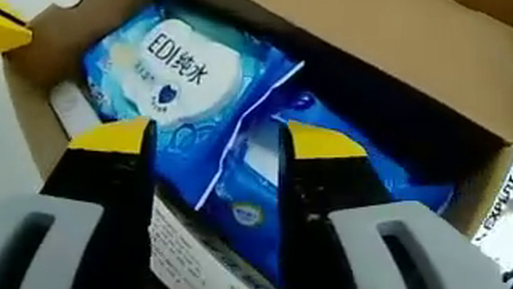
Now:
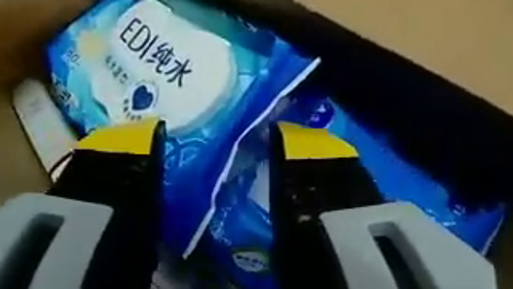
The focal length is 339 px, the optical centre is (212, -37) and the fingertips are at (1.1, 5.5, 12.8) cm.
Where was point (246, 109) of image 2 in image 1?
[246, 99]
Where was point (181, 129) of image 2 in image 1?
[197, 117]
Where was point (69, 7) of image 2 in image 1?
[105, 23]
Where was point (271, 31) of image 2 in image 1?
[269, 42]
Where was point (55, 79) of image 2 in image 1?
[90, 82]
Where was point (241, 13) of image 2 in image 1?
[246, 29]
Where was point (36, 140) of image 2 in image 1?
[71, 131]
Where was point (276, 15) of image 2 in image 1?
[273, 30]
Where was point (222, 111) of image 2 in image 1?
[229, 103]
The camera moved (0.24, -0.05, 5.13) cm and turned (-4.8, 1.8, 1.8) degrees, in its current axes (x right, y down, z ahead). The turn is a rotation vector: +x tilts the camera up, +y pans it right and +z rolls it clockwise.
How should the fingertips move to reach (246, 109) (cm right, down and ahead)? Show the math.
In image 1: (246, 99)
Lens distortion: large, but it has little effect on this depth
Corrected for the turn = (246, 99) rotated by (4.8, -1.8, -1.8) degrees = (238, 66)
Disparity in y = 66 − 109 = -43 px
Pixels from centre = 66 − (-37) = 103 px
Depth = (focal length × move down − pixels from centre × move ahead) / disparity = (339 × (-0.05) − 103 × 5.13) / (-43) = (-16.95 − 528.39) / (-43) = -545.34 / (-43) = 12.7 cm
Right of the camera ≈ 1.4 cm
Down from the camera ≈ 5.9 cm
From the fingertips = (right, down, depth) − fingertips = (1.4, 5.9, 12.7) − (1.1, 5.5, 12.8) = (0.3, 0.4, -0.1) cm
Between the fingers? yes
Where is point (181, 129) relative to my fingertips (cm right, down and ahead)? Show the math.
In image 1: (197, 117)
Lens distortion: large, but it has little effect on this depth
Corrected for the turn = (197, 117) rotated by (4.8, -1.8, -1.8) degrees = (191, 85)
Disparity in y = 85 − 129 = -44 px
Pixels from centre = 85 − (-37) = 122 px
Depth = (focal length × move down − pixels from centre × move ahead) / disparity = (339 × (-0.05) − 122 × 5.13) / (-44) = (-16.95 − 625.86) / (-44) = -642.81 / (-44) = 14.6 cm
Right of the camera ≈ -1.5 cm
Down from the camera ≈ 7.8 cm
From the fingertips = (right, down, depth) − fingertips = (-1.5, 7.8, 14.6) − (1.1, 5.5, 12.8) = (-2.6, 2.3, 1.8) cm
Between the fingers? no
